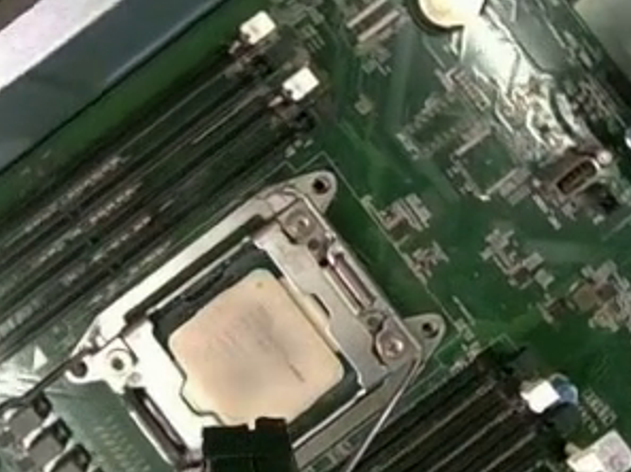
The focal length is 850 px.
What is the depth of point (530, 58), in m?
0.26
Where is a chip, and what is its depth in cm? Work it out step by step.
Location: (253, 356)
Edges: (194, 407), (308, 315)
Size in pixels = sqrt((308 - 194)^2 + (407 - 315)^2) = 146 px
Physical size ≈ 4.4 cm
Depth = focal length * physical size / size in pixels = 850 * 4.4 / 146 = 25.6 cm
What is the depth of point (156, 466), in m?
0.26
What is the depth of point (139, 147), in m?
0.26
